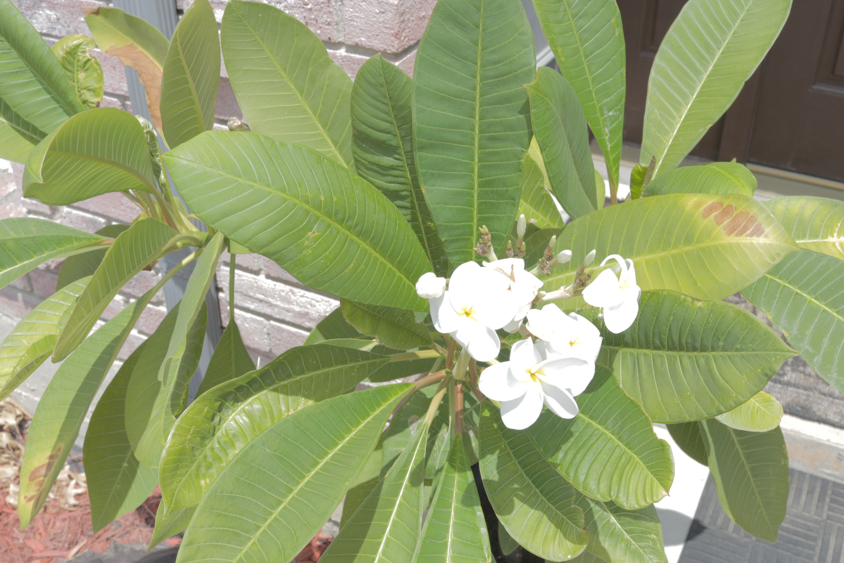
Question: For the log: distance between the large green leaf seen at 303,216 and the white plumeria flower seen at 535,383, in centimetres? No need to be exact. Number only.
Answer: 20

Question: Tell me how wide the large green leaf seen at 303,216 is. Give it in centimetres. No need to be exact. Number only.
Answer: 8

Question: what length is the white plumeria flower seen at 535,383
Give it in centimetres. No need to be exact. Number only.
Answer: 8

